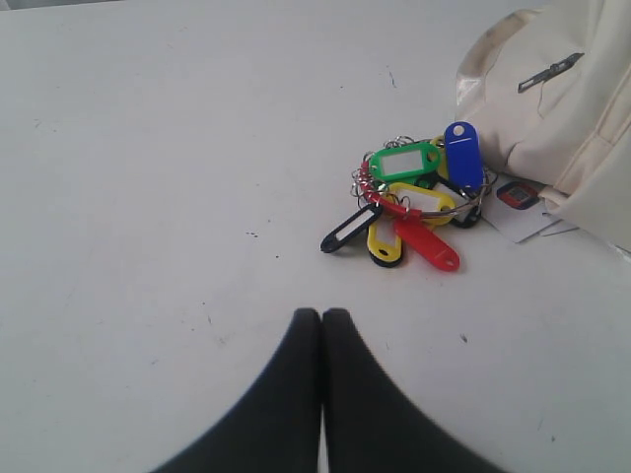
closest to lens, the key tags @ 414,197 or point 135,161: the key tags @ 414,197
measured depth of point 316,134: 41cm
estimated depth of point 574,52: 31cm
distance from camera to point 100,321: 28cm
